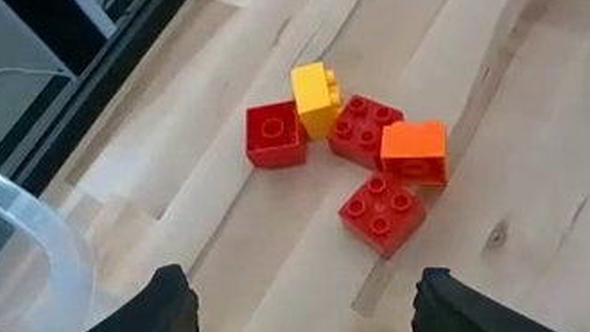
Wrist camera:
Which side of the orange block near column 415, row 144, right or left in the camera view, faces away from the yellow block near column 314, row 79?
right
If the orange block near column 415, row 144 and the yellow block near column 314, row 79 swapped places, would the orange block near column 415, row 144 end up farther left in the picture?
yes
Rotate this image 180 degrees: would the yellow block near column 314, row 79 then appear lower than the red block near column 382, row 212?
yes
